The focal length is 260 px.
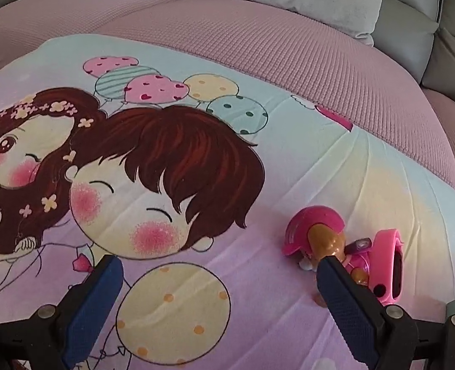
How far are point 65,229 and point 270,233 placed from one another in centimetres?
13.7

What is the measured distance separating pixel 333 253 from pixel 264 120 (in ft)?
0.483

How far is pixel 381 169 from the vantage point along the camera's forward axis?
23.4 cm

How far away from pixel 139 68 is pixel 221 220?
205 millimetres

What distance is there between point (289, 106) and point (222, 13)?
35.2 centimetres

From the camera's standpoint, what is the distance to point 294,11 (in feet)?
1.802

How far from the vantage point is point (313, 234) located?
13.7 centimetres

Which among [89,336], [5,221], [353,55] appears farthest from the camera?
[353,55]

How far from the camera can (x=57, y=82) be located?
8.73 inches

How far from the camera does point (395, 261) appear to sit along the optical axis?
16.1cm

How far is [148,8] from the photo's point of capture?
1.490 ft

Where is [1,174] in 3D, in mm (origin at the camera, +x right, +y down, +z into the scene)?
(-182, -9, 150)

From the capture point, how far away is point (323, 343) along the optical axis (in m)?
0.131

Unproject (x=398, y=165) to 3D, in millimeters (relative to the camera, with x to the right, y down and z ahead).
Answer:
(195, -22, 248)

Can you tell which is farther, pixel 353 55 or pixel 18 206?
pixel 353 55

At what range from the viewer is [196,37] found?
0.374m

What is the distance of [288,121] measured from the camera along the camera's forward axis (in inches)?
9.75

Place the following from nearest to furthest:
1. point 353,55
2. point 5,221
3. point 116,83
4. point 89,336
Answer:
point 89,336, point 5,221, point 116,83, point 353,55

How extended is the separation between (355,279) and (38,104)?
305 millimetres

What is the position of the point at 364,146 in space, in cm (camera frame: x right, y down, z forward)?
(15.0, -4.2, 25.3)

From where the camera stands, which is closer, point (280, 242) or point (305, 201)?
point (280, 242)

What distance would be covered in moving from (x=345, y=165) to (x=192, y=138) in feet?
0.463

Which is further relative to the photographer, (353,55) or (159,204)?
(353,55)
